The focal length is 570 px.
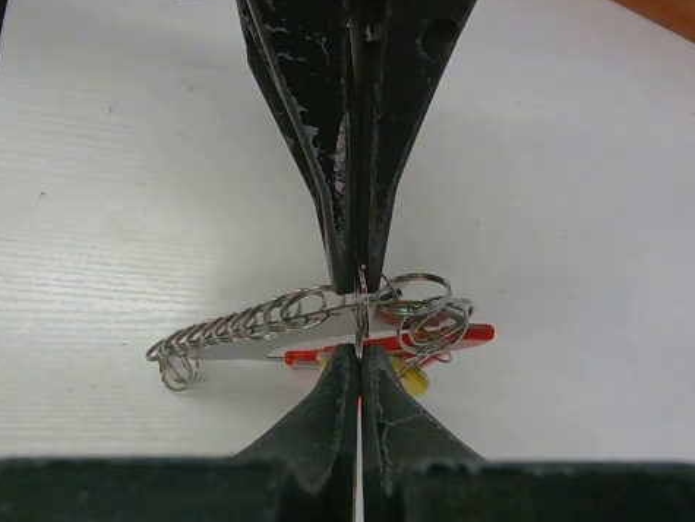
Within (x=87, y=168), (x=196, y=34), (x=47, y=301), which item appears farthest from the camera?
(x=196, y=34)

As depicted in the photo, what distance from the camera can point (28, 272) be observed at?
278 millimetres

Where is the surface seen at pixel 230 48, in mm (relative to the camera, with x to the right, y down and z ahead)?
(-68, -123, 340)

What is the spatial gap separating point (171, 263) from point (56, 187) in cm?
6.9

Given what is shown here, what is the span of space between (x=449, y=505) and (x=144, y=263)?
280 mm

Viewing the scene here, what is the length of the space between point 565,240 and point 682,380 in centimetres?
11.0

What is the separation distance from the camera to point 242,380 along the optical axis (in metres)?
0.28

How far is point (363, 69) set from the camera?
0.384 ft

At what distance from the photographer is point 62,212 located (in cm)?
29.0

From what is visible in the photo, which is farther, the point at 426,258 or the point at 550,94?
the point at 550,94

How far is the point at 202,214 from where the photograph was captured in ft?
1.00

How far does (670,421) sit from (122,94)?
36.2cm

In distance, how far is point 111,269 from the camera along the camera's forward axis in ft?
0.94

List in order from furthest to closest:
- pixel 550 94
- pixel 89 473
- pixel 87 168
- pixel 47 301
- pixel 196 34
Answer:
pixel 550 94 → pixel 196 34 → pixel 87 168 → pixel 47 301 → pixel 89 473

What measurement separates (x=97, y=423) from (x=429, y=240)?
19.5 centimetres

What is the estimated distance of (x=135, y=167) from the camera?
305 millimetres

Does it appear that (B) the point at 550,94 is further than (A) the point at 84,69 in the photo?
Yes

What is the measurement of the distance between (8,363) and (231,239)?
0.12 meters

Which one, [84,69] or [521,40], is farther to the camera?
[521,40]

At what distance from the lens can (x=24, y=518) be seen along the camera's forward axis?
0.03 meters

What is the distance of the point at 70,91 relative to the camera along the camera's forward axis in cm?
31.2

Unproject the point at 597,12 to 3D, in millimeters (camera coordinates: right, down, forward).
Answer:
(182, -180, 415)

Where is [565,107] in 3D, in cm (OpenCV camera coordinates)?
(14.6, -10.2, 38.0)
